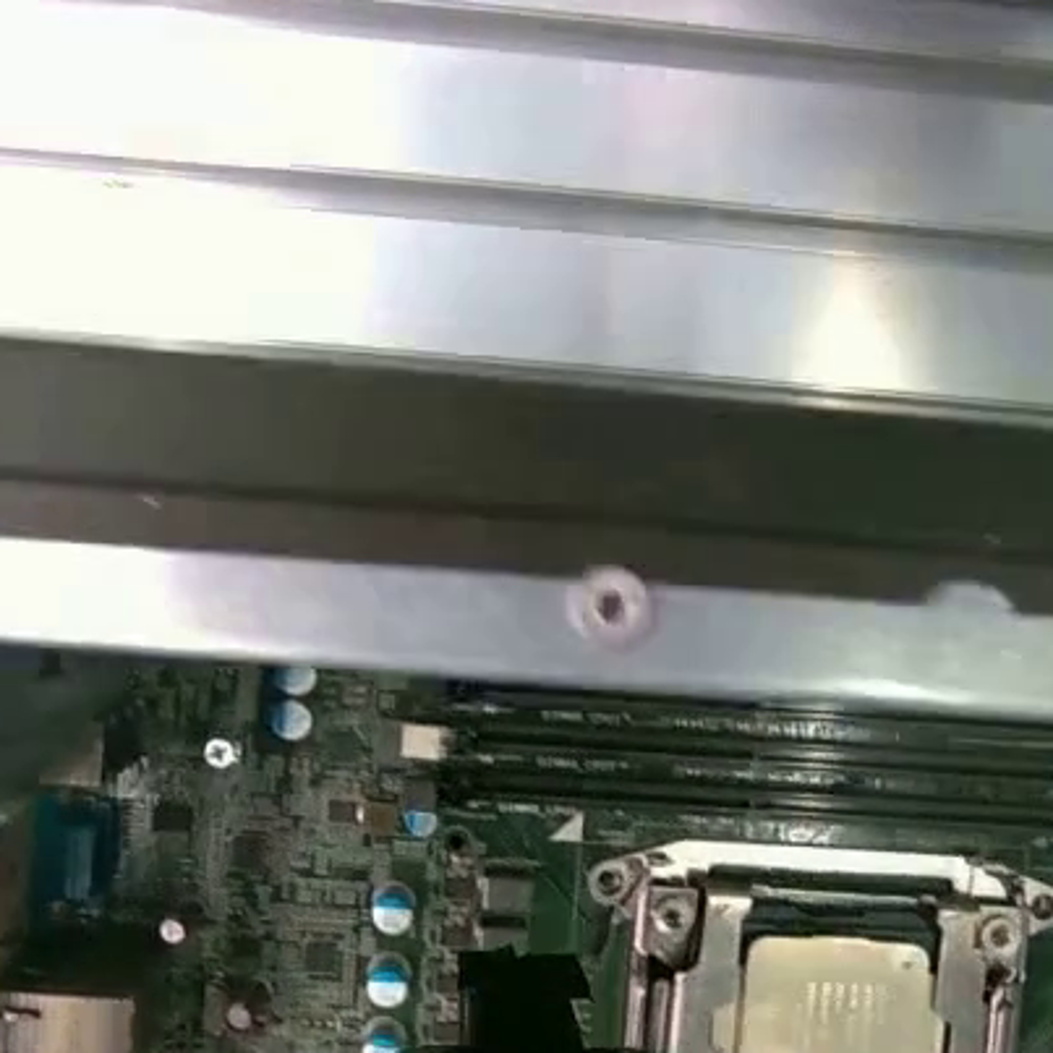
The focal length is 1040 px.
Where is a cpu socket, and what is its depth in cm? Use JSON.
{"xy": [866, 970], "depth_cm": 21.4}
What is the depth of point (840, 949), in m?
0.21
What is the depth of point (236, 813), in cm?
21.6
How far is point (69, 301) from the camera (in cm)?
22.2
